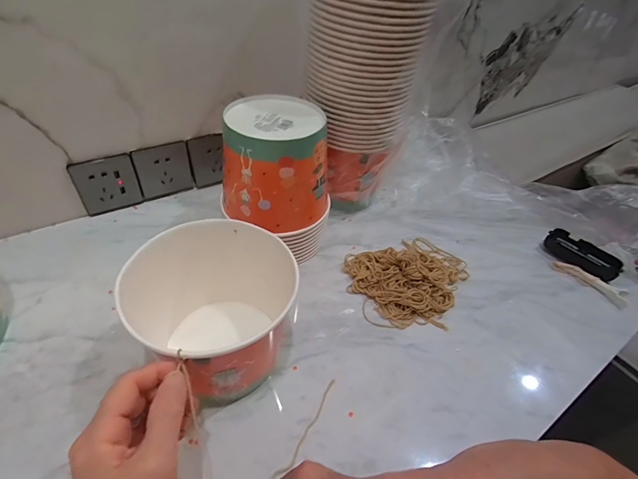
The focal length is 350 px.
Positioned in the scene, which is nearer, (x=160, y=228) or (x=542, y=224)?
(x=160, y=228)

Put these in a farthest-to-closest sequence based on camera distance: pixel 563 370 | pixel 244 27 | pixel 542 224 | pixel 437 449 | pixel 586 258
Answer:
1. pixel 542 224
2. pixel 586 258
3. pixel 244 27
4. pixel 563 370
5. pixel 437 449

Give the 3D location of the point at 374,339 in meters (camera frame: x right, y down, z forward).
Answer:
(0.072, 0.129, 0.455)

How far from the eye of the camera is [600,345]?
0.472 metres

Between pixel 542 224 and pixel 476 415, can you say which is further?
pixel 542 224

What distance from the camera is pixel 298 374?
412 mm

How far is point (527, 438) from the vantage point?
1.261 ft

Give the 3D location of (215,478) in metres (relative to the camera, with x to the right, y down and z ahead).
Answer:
(-0.098, 0.225, 0.331)

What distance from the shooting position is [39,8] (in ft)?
1.291

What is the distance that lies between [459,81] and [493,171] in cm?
30.4

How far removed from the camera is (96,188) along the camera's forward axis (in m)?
0.541

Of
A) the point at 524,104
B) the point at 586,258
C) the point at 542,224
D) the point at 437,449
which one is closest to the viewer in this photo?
the point at 437,449

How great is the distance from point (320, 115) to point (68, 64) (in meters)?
0.322

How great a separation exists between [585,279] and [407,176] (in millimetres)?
340

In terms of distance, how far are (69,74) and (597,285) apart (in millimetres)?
798

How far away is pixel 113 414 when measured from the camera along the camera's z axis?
236mm

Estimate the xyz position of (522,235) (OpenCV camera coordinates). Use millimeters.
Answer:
(354, -8, 615)

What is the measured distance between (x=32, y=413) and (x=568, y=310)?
2.200 feet

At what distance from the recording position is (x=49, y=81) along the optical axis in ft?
1.432

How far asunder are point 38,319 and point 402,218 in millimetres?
543

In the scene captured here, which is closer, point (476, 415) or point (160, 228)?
point (476, 415)

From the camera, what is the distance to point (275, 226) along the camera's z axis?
47.4cm

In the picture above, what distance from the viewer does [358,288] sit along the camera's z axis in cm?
50.2
